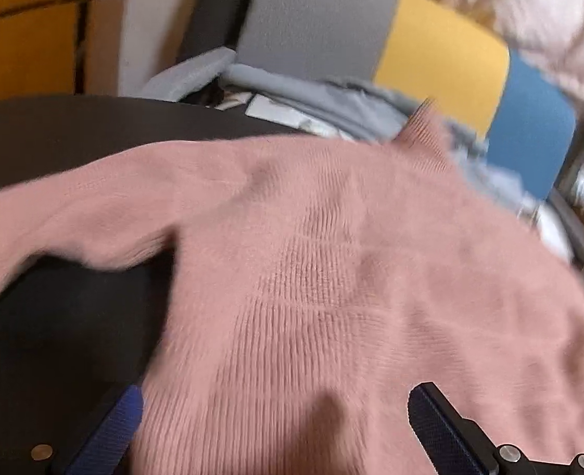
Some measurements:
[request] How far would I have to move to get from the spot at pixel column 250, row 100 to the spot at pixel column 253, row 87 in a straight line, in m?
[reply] 0.073 metres.
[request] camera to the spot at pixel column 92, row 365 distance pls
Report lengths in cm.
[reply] 11.8 centimetres.
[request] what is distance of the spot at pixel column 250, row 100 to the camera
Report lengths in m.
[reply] 0.639 metres.
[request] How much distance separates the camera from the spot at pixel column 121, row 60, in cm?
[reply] 105.0 centimetres.
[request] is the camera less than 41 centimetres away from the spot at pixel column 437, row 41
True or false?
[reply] False.
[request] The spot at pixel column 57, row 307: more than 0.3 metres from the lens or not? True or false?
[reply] False.
